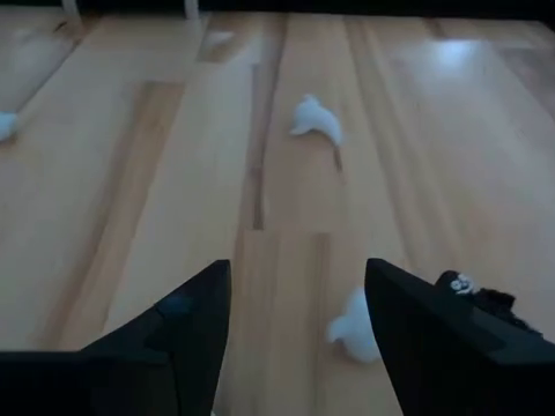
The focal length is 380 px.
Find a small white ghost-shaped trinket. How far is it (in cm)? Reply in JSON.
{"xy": [317, 119], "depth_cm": 21.5}
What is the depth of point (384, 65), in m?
0.274
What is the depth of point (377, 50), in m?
0.292
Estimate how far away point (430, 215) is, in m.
0.172
